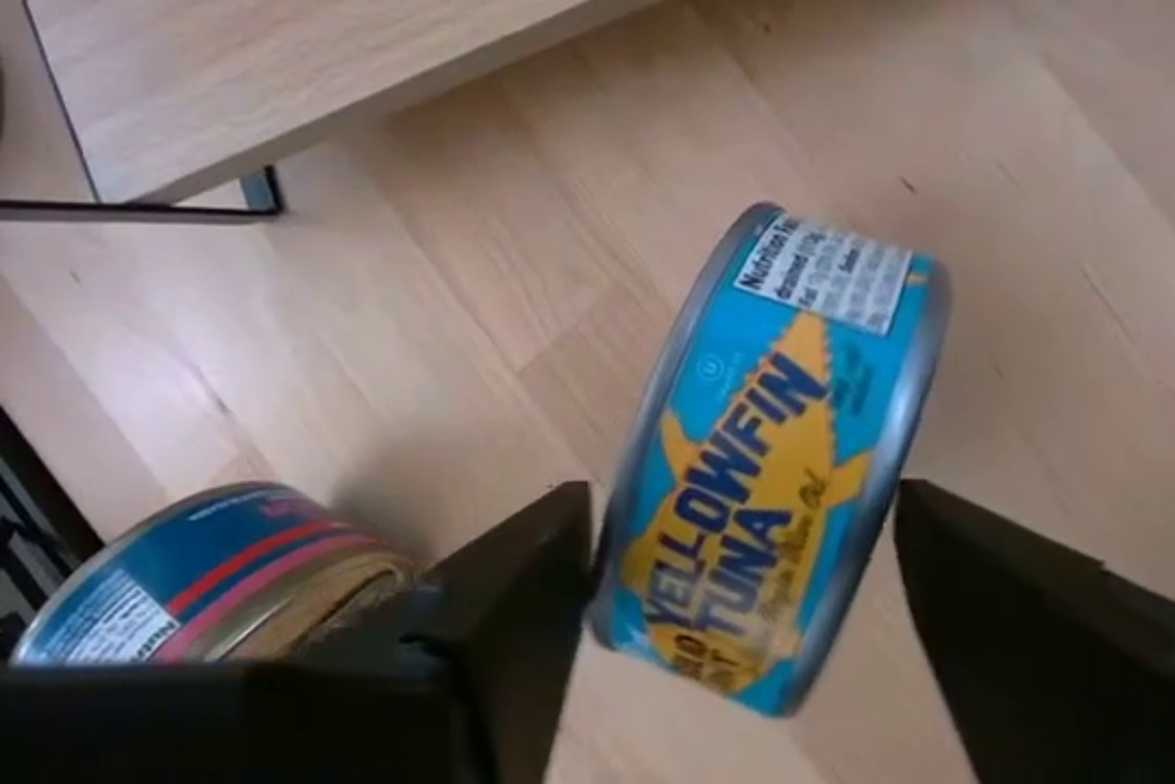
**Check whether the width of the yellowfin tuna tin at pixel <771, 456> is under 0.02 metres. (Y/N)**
N

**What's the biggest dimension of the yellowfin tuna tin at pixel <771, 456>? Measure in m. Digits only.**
0.067

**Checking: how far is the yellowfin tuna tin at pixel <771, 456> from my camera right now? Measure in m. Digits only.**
0.089

